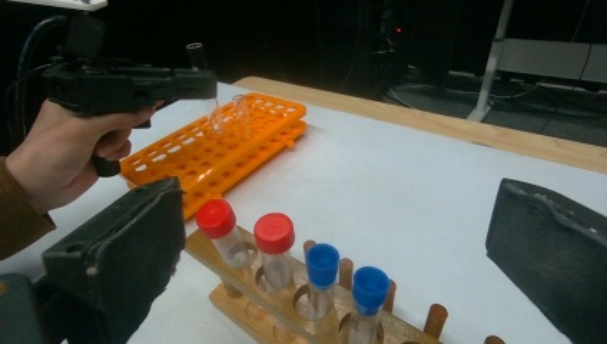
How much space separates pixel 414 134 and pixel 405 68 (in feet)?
6.088

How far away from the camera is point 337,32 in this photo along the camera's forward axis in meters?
1.515

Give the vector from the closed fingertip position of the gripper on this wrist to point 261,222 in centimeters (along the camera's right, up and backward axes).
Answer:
(-3.1, -1.8, -5.3)

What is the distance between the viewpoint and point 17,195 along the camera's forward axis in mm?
251

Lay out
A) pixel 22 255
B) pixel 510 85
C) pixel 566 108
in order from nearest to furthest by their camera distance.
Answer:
pixel 22 255 < pixel 566 108 < pixel 510 85

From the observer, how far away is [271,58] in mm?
1682

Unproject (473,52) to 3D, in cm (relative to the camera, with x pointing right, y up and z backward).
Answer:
(99.7, 70.2, -180.1)

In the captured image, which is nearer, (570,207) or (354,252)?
(570,207)

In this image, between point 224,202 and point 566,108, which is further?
point 566,108

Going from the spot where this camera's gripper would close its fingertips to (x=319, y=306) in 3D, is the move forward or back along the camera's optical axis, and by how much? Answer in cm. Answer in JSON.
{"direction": "forward", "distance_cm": 5.3}

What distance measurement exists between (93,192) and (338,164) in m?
0.336

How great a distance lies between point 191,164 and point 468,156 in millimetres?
349

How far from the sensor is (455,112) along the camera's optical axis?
5.497 ft

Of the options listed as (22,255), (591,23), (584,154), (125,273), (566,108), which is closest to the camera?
(125,273)

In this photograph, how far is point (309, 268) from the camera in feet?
0.497

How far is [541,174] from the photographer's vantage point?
360 millimetres

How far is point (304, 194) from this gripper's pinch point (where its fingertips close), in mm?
266

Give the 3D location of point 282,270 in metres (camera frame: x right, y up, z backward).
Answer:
(-0.011, -0.054, -0.174)

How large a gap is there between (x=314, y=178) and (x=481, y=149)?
0.226 metres

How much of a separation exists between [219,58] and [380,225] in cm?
139.9

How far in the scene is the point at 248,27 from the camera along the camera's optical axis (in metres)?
1.591

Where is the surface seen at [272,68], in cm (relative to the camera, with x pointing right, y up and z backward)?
(-16.4, 57.7, -171.3)

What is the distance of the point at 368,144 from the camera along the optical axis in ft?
1.467

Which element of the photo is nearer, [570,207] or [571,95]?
[570,207]

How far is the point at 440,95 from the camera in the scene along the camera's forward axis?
184.7 centimetres

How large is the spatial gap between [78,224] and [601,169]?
0.643 metres

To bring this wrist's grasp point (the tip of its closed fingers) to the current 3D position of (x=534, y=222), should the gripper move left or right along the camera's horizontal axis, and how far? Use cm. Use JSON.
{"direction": "right", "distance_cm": 4.4}
